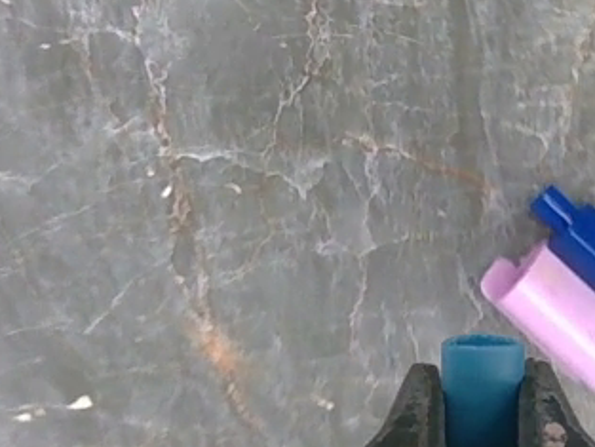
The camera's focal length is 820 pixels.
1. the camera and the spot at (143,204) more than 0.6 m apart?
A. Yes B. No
B.
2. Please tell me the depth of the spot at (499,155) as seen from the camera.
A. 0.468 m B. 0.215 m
B.
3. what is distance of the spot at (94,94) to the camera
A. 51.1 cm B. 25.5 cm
B.
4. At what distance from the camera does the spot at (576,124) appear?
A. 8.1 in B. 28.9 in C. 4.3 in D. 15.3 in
A.
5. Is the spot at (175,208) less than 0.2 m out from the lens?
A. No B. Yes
A.
